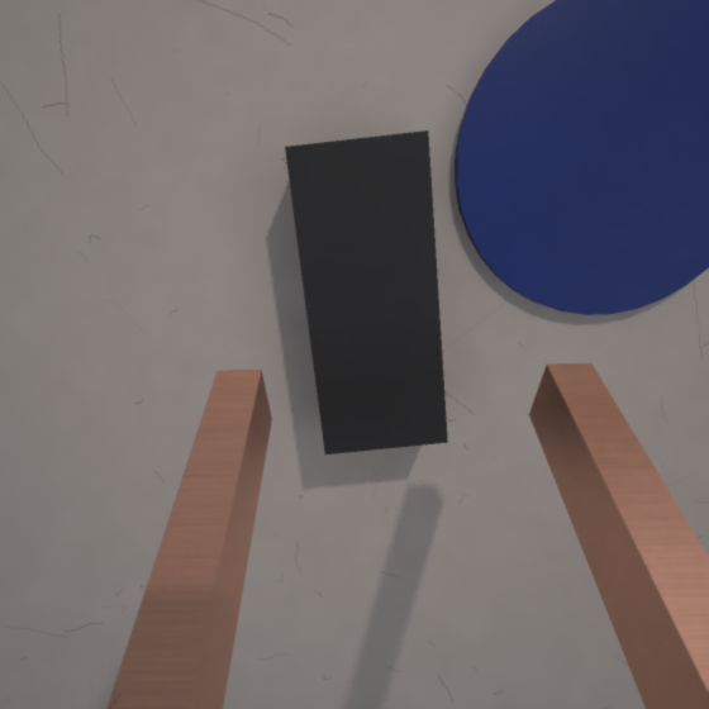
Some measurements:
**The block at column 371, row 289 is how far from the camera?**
About 0.126 m

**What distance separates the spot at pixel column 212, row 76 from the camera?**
About 0.135 m

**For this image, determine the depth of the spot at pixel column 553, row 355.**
About 0.155 m

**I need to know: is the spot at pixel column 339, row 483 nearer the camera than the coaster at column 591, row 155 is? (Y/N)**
N

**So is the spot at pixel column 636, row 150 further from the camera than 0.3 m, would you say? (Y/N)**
N

